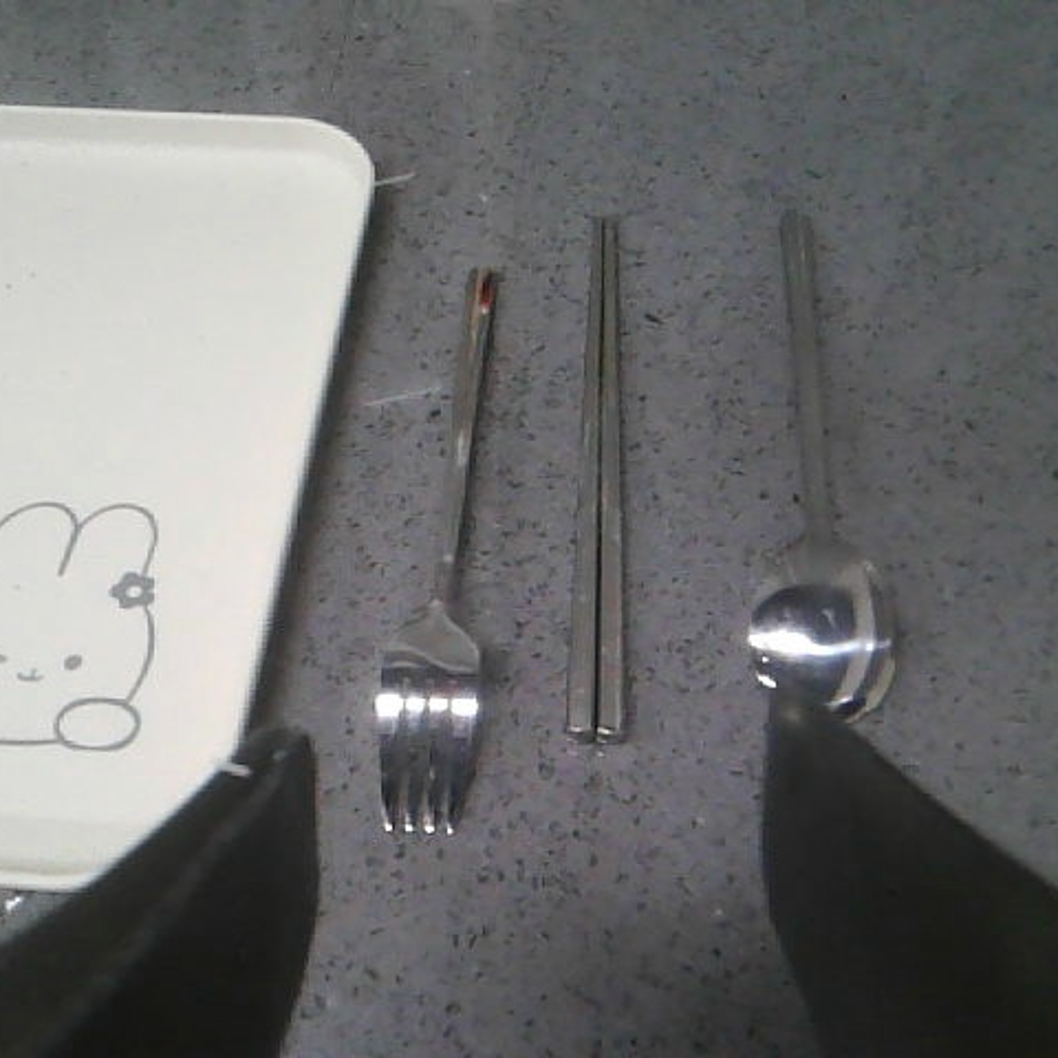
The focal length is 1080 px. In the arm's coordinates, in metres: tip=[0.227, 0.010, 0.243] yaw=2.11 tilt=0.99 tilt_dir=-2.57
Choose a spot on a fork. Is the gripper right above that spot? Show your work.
Fork: at (430, 666)
Spot straight below the gripper: (583, 1045)
Offset right in the picture ≈ -0.035 m
Offset up in the picture ≈ 0.082 m
Picture right, in the arm's axes = (cos(yaw), sin(yaw)) = (cos(2.11), sin(2.11)) = (-0.513, 0.858)
Picture up, in the arm's axes = (-sin(yaw), cos(yaw)) = (-0.858, -0.513)
Move = offset right × picture right + offset up × picture up = -0.035 × (-0.513, 0.858) + 0.082 × (-0.858, -0.513) = (-0.052, -0.072) m
New position = tip + move = (0.227, 0.010) + (-0.052, -0.072) = (0.175, -0.062) m
Distance to move = √((-0.052)² + (-0.072)²) = 0.089 m
Lined up (within 0.02 m)? 0.089 ≥ 0.02, so no
